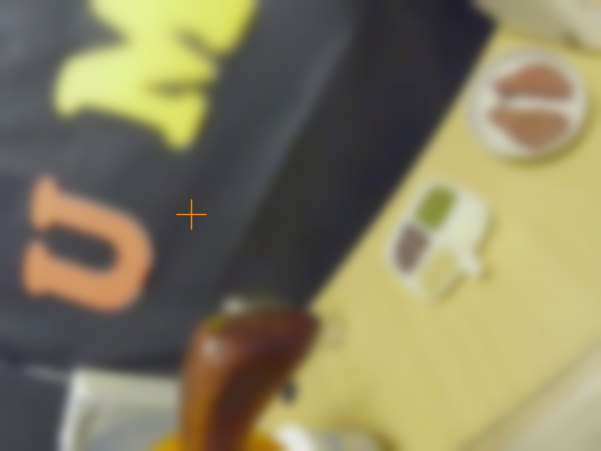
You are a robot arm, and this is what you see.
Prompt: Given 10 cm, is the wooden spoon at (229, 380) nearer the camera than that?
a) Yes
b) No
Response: a

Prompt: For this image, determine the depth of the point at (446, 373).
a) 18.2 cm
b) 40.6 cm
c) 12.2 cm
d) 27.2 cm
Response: b

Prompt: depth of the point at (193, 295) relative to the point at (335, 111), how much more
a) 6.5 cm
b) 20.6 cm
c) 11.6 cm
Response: c

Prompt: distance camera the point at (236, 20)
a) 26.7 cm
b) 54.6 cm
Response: b

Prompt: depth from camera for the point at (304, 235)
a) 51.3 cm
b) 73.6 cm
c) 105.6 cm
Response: b

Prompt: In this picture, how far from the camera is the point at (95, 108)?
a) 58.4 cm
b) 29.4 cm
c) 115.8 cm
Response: a

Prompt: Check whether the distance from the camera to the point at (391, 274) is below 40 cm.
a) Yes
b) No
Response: b

